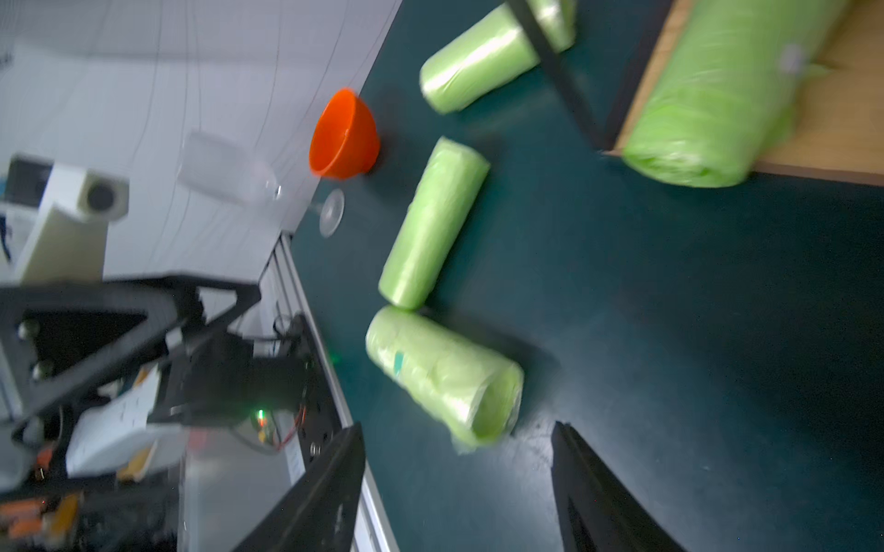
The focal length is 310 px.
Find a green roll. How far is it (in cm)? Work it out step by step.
Pixel: (456, 171)
Endpoints: (393, 304), (466, 146)
Span in the image = √((466 − 393)² + (304 − 146)²) = 174 px
Real span ≈ 14.0 cm
Depth = focal length × real span ÷ span in the image = 310 × 14.0 ÷ 174 = 24.9 cm
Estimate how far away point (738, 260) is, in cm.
15.6
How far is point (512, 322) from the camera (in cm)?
23.4
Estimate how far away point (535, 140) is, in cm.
25.7
